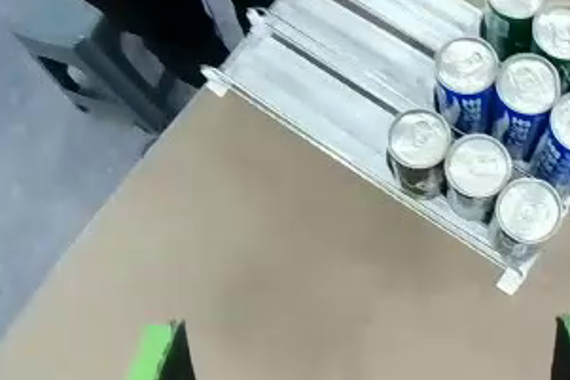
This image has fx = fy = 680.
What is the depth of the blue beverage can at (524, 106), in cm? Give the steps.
Physical size ≈ 4.3 cm
Opposite edges: (496, 95), (547, 115)
Size in the image = sqrt((547 - 496)^2 + (115 - 95)^2) = 55 px
Depth = focal length * physical size / size in the image = 680 * 4.3 / 55 = 53.2 cm
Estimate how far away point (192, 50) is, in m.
1.115
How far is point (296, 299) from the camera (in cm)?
63.6
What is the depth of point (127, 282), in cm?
65.9
